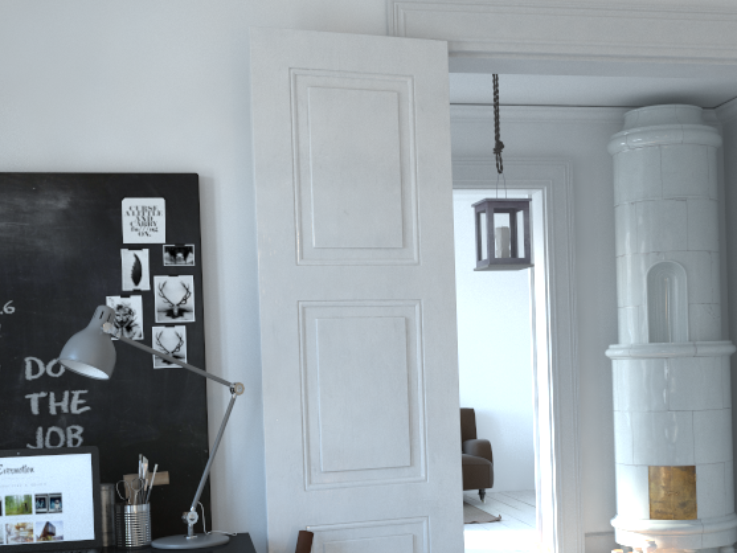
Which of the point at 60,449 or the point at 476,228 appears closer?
the point at 60,449

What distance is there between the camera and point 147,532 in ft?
11.5

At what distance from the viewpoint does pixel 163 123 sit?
153 inches

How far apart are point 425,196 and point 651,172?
3.26 meters

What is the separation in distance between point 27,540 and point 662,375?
424cm

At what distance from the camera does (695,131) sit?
6.78 m

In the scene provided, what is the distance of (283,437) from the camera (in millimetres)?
3708

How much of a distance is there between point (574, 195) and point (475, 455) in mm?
3706

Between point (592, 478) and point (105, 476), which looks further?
point (592, 478)

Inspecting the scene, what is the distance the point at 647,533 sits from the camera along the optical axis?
6.64 metres

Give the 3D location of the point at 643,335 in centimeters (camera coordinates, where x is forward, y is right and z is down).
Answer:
(679, 162, 34)

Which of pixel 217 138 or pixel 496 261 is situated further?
pixel 496 261

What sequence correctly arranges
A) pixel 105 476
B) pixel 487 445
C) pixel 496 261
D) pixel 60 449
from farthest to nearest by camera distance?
pixel 487 445, pixel 496 261, pixel 105 476, pixel 60 449

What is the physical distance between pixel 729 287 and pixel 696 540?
1708 millimetres

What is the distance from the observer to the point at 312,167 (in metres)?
3.81

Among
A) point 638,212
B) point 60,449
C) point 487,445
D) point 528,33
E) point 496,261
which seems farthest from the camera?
point 487,445

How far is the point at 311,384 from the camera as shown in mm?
3757

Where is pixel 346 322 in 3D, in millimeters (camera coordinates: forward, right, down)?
(3801, -71, 148)

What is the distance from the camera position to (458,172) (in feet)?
23.3

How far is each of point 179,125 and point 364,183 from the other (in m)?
0.63

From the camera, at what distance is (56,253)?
376 cm

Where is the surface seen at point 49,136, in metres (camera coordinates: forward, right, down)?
(3.84, -1.00, -0.43)

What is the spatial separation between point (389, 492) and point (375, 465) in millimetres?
105
